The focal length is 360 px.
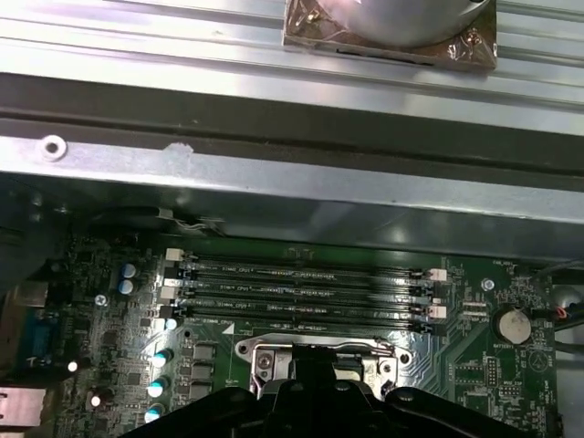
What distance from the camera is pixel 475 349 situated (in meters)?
0.22

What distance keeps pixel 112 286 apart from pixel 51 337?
4.0cm

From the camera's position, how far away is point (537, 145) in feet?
0.24

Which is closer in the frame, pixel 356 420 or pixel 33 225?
pixel 356 420

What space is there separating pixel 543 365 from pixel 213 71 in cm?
29.0

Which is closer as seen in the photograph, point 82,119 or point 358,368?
point 82,119

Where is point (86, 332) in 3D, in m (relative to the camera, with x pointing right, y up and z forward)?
(-0.115, -0.061, 0.202)

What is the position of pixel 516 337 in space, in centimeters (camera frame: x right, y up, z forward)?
(13.5, -6.8, 21.5)

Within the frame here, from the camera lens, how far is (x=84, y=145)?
67 mm

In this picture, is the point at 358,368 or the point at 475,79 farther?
the point at 475,79

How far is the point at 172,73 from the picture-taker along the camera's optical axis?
25.4 centimetres

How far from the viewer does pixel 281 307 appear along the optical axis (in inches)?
8.33

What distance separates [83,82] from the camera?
68mm

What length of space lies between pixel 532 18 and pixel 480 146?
298 mm

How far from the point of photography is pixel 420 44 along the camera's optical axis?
26.1 cm

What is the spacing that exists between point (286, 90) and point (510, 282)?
0.649 ft

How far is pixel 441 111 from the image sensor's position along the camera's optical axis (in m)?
0.27
